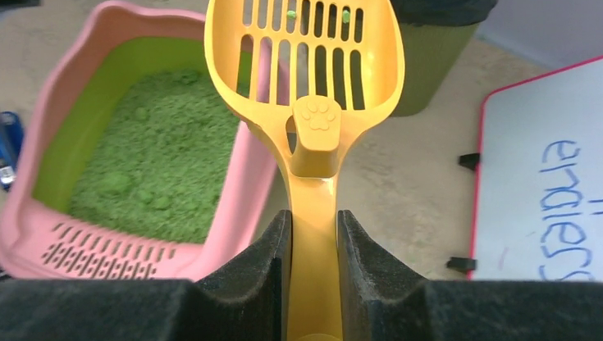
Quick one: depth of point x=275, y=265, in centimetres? 9.1
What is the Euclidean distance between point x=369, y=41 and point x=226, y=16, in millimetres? 80
